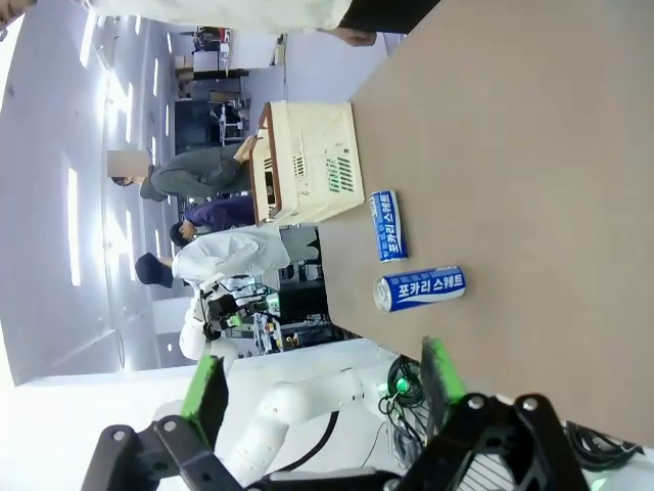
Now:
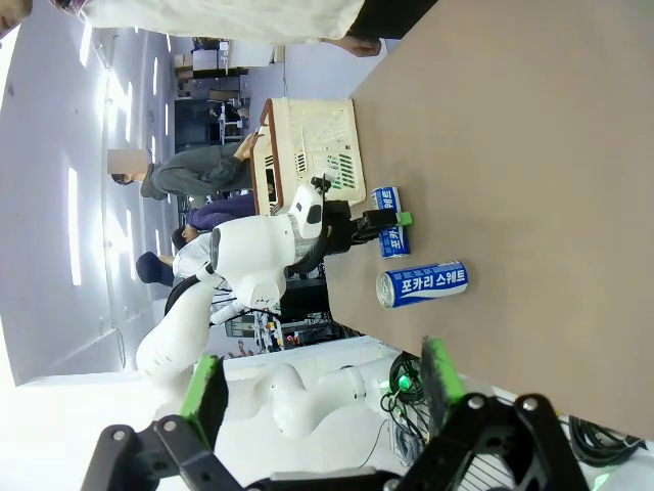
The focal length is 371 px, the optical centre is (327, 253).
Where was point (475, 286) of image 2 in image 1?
[473, 290]
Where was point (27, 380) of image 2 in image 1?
[26, 379]
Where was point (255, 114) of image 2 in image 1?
[255, 115]
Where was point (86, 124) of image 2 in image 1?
[86, 125]
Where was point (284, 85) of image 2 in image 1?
[284, 87]
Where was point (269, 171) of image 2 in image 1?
[268, 173]
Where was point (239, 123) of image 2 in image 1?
[239, 124]
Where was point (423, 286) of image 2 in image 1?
[420, 291]
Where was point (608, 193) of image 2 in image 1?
[605, 199]
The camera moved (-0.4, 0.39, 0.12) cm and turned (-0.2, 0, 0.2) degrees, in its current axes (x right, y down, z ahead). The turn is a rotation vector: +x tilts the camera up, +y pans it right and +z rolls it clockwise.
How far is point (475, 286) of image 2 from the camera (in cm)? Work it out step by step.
In image 1: (473, 290)
Lens distortion: too large to triangulate
Depth by eye ≈ 50.6 cm
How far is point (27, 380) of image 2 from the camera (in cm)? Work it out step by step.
In image 1: (26, 379)
Lens distortion: too large to triangulate
Depth by eye ≈ 166.3 cm
